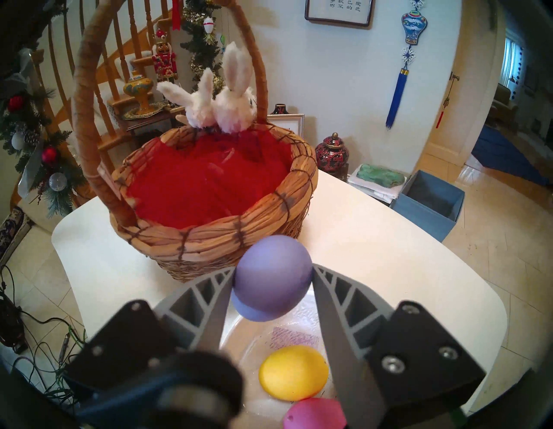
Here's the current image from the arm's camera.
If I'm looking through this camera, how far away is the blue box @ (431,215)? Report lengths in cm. 101.4 centimetres
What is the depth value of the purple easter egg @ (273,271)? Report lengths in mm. 104 millimetres
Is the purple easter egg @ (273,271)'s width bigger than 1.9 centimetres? Yes
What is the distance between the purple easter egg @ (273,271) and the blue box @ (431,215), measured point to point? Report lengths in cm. 123.0 centimetres
